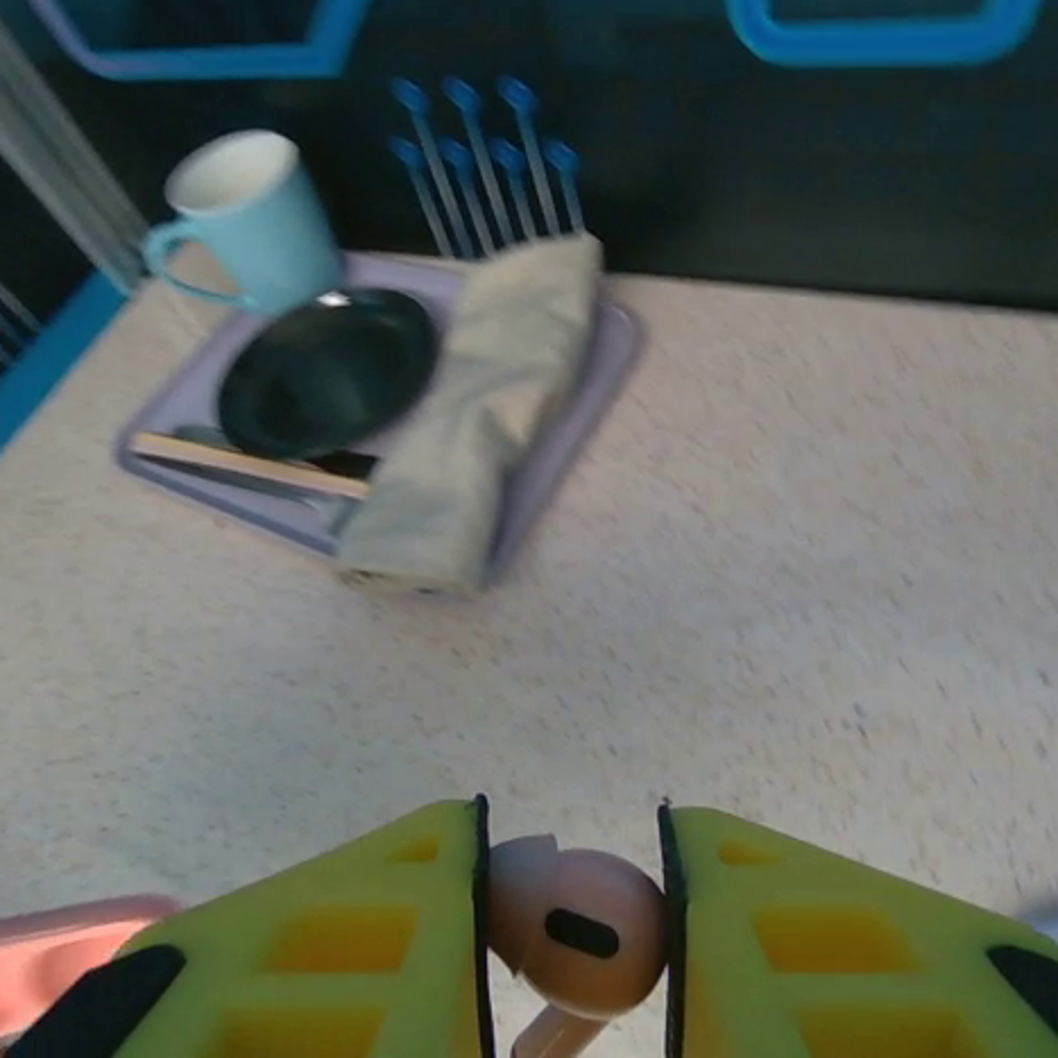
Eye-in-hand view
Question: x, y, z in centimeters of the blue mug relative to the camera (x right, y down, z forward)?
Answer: (-19.8, -19.2, 55.1)

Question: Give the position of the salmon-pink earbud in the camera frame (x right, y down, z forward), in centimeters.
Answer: (0.1, 3.9, 8.6)

